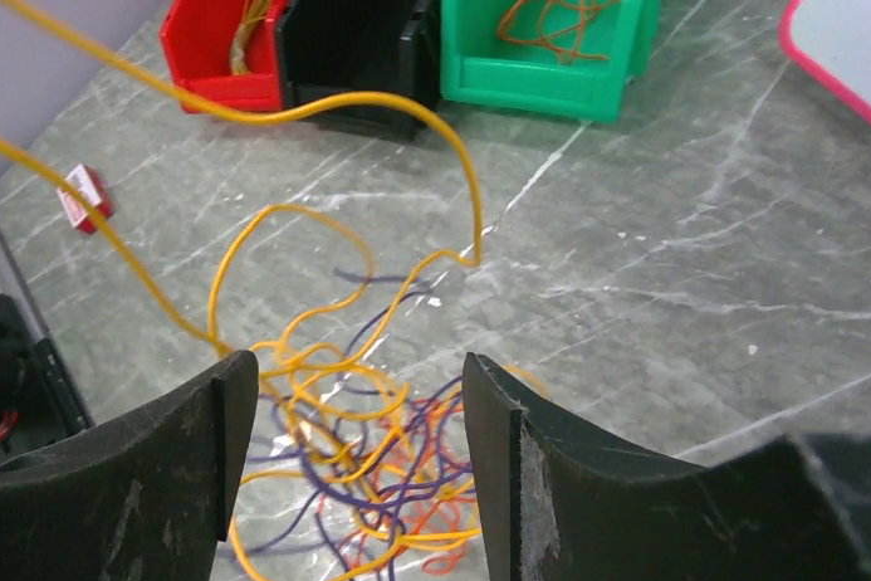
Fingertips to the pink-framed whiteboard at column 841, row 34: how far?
336 millimetres
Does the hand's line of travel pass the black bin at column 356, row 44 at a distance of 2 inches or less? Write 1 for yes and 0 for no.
0
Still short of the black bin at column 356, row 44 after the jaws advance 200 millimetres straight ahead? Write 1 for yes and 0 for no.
1
